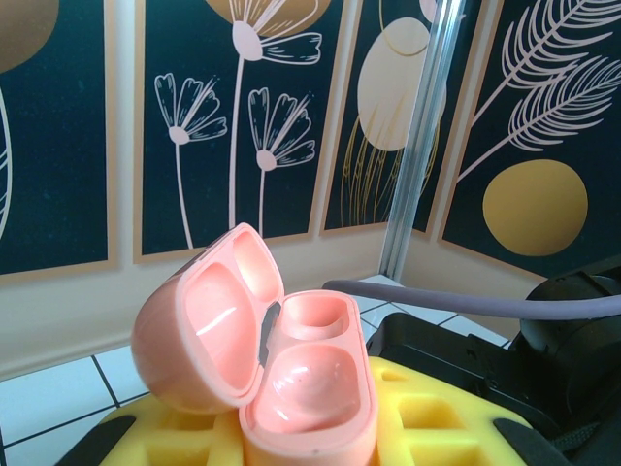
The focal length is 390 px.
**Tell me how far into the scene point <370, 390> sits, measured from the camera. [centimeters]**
Looks like 6.4 cm.

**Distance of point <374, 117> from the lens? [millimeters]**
I'd estimate 746 mm.

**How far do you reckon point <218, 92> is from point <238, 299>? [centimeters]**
Roughly 49.9 cm.

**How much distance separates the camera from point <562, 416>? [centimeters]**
Depth: 17.9 cm.

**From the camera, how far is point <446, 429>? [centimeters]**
Its depth is about 6.1 cm.

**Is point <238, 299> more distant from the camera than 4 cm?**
yes

